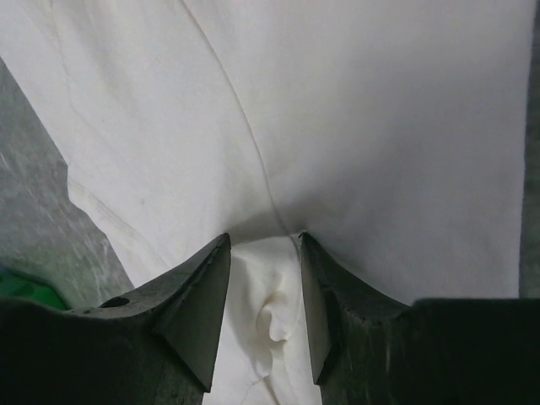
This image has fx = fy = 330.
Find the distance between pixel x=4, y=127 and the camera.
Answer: It's 10.4 inches away.
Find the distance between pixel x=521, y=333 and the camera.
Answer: It's 1.2 inches away.
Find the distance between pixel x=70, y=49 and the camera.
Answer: It's 6.6 inches away.
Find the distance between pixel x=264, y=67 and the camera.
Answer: It's 4.9 inches away.
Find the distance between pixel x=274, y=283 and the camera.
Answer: It's 6.6 inches away.
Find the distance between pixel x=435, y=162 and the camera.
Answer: It's 4.2 inches away.
